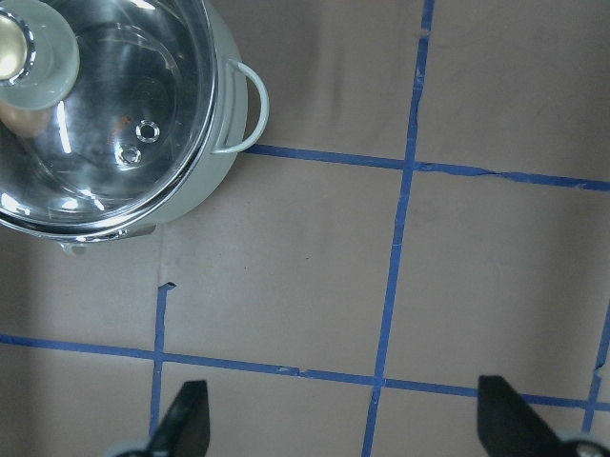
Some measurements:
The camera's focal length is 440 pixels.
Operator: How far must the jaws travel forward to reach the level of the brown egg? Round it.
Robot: Something like 0.25 metres.
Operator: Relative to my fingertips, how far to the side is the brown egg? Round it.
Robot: 0.26 metres left to line up with the brown egg.
